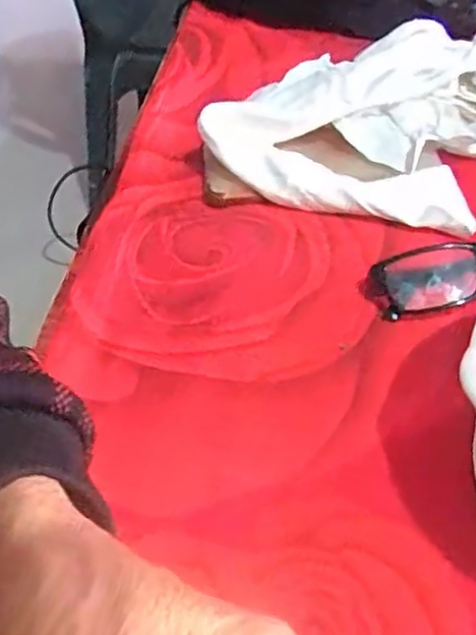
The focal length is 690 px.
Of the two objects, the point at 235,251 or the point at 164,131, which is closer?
the point at 235,251

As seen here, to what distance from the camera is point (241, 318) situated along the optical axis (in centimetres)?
38.5

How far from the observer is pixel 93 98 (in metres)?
1.060

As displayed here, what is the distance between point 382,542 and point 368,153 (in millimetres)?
282

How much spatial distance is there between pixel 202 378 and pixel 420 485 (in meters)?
0.118

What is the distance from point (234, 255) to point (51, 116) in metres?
1.777

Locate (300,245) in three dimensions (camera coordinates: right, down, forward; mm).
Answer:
(39, -45, 427)

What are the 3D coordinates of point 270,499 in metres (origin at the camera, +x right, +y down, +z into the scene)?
(0.015, 0.080, 0.312)

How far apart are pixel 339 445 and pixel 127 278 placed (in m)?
0.160

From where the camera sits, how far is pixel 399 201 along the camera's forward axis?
0.432 meters

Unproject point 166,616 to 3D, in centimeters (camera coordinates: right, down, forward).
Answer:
(-1.6, 6.7, 16.4)

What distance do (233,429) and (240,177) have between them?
189mm

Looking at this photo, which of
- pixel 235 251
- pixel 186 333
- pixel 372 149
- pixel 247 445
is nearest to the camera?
pixel 247 445

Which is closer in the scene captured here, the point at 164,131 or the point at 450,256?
the point at 450,256

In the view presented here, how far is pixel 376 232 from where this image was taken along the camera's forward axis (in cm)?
43.1

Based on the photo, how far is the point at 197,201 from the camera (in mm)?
462

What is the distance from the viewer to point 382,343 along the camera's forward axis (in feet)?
1.209

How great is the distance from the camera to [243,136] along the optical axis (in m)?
0.453

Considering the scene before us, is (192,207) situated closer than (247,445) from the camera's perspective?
No

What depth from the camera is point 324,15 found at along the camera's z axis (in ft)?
2.216

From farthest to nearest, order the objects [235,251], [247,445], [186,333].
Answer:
[235,251] > [186,333] > [247,445]

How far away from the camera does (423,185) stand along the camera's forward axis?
435mm

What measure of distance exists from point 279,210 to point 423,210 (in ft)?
0.308
